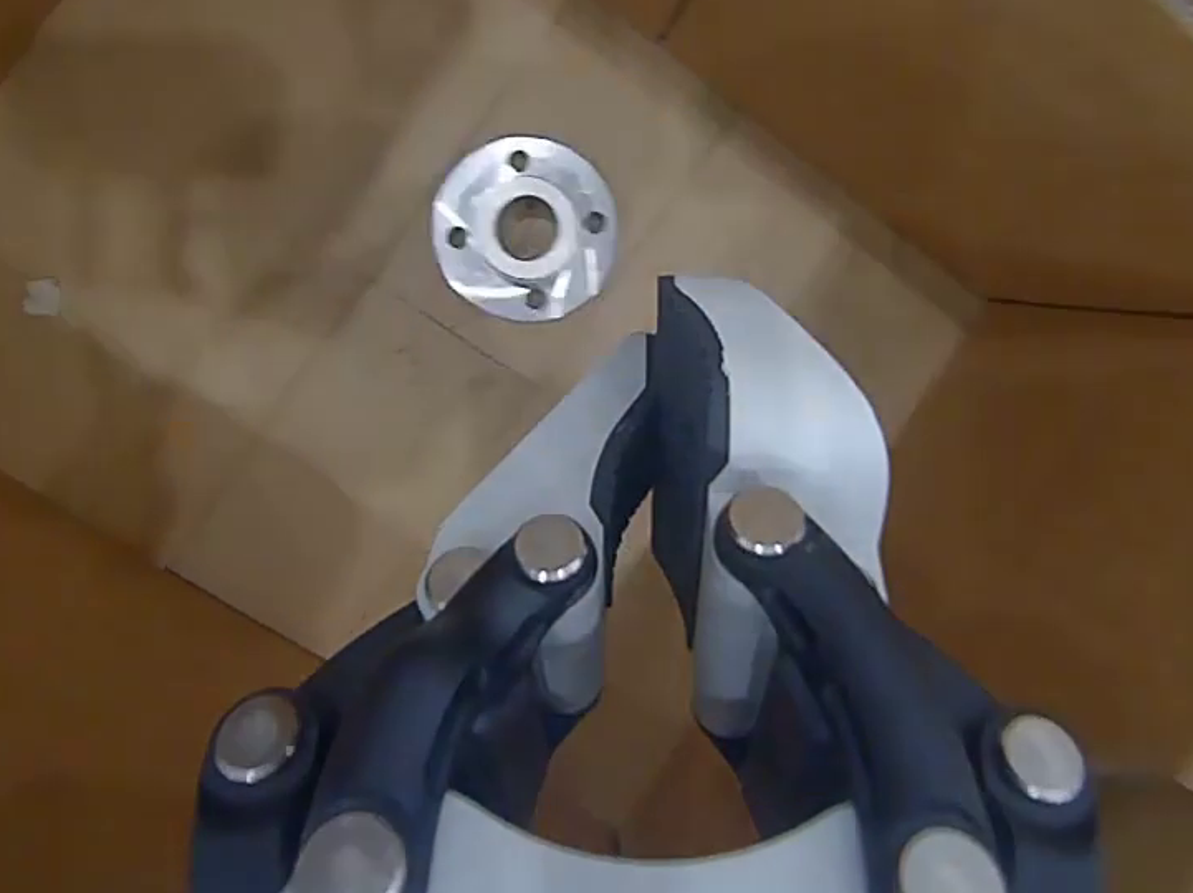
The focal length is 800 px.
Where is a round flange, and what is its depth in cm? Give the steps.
Pixel: (523, 220)
Edge pixels: (431, 229), (616, 229)
Size in pixels = 616 − 431 = 185 px
True size ≈ 5.5 cm
Distance = focal length × true size / size in pixels = 800 × 5.5 / 185 = 23.8 cm
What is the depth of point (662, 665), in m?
0.264
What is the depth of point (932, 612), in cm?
20.6
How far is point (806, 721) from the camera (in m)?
0.079
